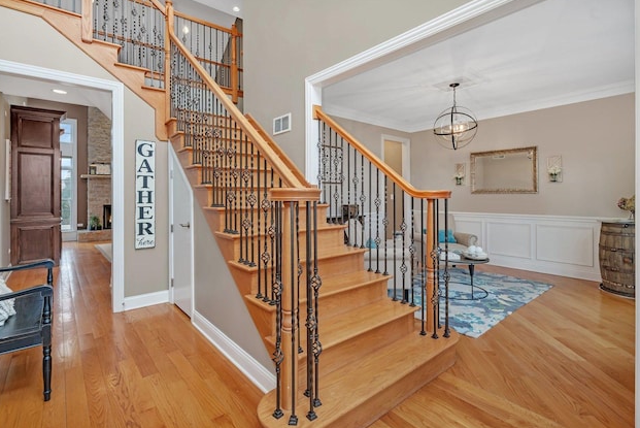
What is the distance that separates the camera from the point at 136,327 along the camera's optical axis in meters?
3.00

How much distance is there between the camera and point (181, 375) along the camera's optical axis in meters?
2.20

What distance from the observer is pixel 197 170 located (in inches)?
114

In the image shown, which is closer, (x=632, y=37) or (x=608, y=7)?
(x=608, y=7)

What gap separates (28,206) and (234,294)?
17.4ft

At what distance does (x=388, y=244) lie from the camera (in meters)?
3.78

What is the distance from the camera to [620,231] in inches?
156

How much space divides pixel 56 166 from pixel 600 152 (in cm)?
875

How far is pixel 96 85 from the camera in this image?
3347 millimetres

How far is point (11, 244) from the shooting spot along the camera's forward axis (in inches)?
204

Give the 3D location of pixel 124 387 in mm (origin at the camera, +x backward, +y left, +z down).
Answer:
(-2055, 1242, 1098)

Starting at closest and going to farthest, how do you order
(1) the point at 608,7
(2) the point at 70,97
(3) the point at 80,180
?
(1) the point at 608,7
(2) the point at 70,97
(3) the point at 80,180

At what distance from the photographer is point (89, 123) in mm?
9125

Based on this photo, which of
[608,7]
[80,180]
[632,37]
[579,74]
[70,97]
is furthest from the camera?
[80,180]

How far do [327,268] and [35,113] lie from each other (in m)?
5.90

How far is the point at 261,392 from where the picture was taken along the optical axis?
203cm

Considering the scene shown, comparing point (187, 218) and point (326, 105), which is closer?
point (187, 218)

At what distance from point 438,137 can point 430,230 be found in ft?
14.7

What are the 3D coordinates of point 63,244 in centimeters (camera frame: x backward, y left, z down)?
(-817, 647, 78)

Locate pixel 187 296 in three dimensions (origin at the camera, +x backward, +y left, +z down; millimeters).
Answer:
(-3205, 1318, 818)

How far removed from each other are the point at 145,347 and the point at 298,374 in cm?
157

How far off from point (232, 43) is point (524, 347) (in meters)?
5.17

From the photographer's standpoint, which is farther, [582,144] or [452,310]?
[582,144]
